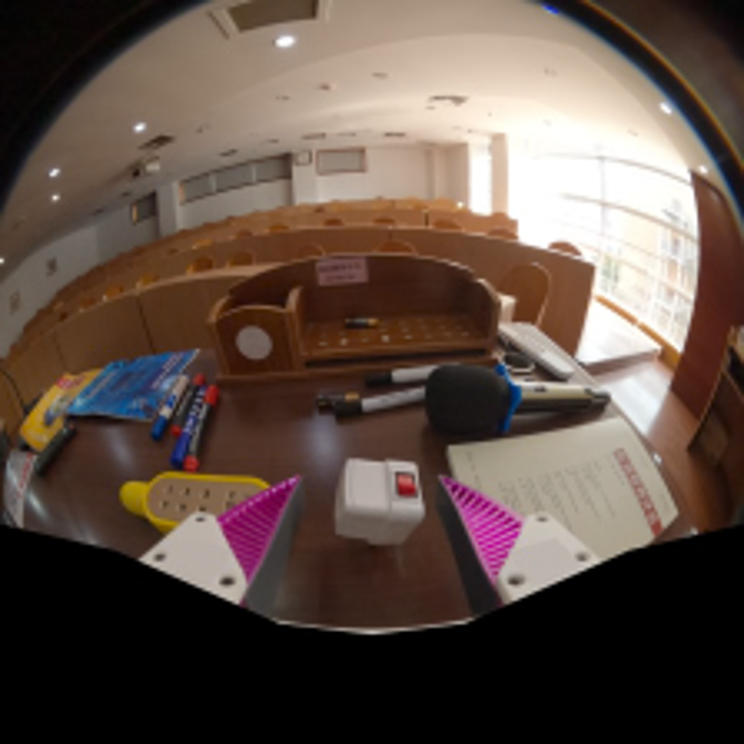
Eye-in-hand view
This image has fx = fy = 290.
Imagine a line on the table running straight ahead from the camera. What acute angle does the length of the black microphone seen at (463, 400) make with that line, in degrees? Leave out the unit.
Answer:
85
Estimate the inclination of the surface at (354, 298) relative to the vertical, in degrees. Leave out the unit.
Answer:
3
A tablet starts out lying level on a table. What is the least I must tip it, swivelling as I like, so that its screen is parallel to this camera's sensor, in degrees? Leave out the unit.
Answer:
56
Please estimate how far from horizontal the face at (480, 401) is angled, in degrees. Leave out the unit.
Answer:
60
